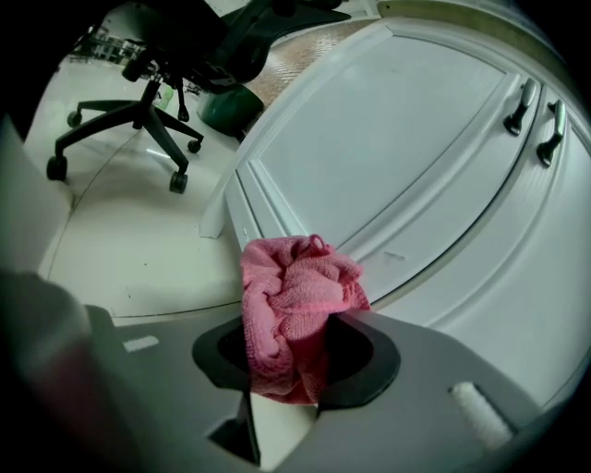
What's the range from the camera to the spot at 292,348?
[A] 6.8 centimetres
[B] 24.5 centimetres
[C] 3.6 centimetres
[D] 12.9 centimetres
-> [A]
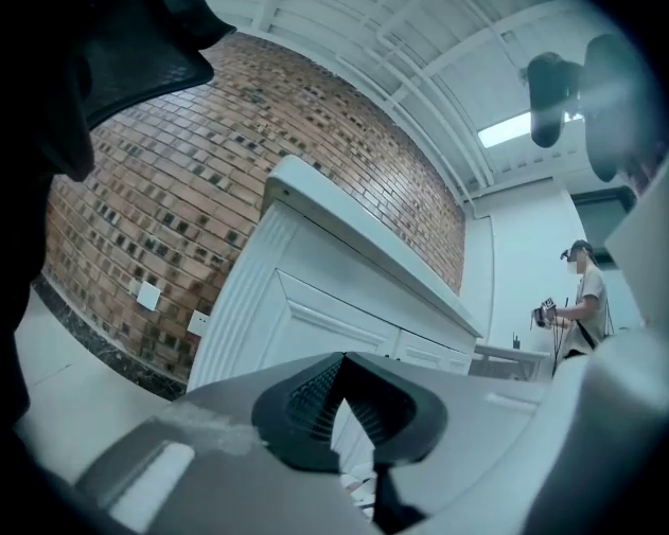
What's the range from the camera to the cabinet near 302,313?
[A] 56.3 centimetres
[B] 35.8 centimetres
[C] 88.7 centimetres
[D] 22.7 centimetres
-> [D]
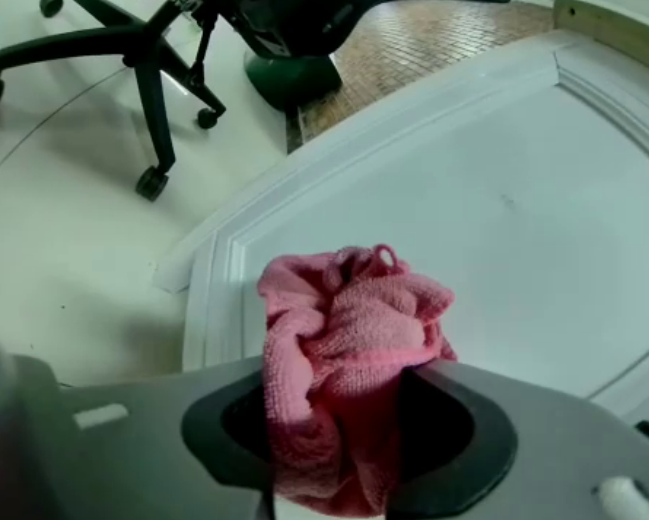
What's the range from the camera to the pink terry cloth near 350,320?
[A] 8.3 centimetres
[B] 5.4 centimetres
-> [A]
